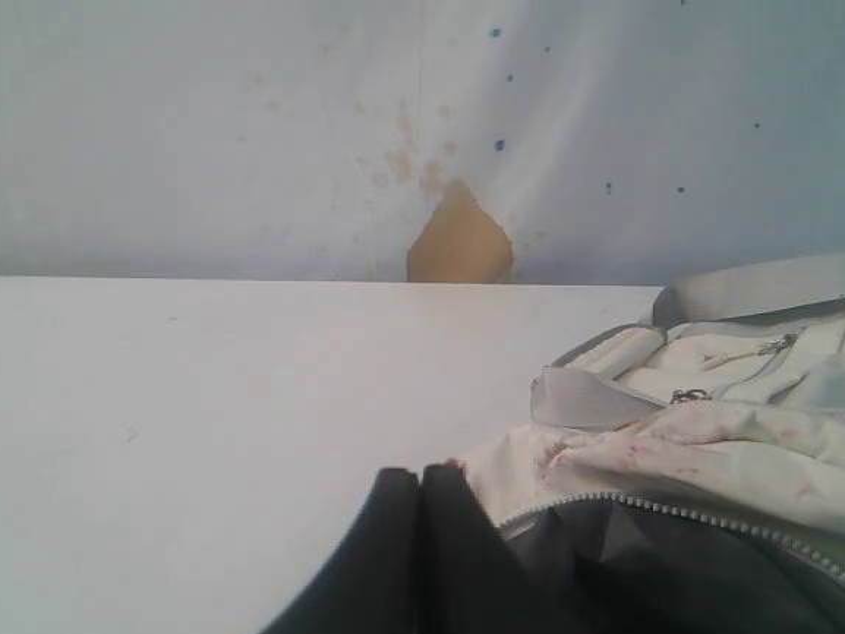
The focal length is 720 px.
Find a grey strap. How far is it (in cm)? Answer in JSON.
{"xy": [832, 284], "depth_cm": 49.1}
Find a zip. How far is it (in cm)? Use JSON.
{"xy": [790, 545], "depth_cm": 22.9}
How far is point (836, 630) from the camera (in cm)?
22.2
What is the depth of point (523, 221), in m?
0.773
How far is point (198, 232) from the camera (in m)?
0.805
